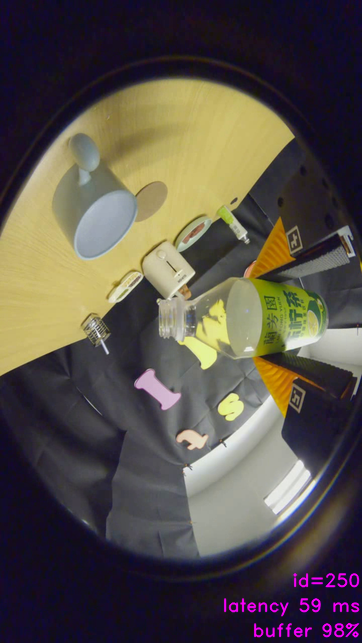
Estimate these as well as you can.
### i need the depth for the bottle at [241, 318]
About 3.8 inches.

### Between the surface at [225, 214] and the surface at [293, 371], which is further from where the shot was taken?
The surface at [225, 214].

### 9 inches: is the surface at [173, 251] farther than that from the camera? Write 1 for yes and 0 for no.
1

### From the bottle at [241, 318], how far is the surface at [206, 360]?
About 33.5 inches.

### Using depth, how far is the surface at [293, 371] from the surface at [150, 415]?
About 41.0 inches.

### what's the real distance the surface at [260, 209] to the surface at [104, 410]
About 68.0 inches.

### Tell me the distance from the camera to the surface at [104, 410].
About 30.8 inches.

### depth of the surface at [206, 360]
About 35.6 inches.

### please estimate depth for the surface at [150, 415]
About 34.1 inches.

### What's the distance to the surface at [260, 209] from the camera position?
About 29.8 inches.

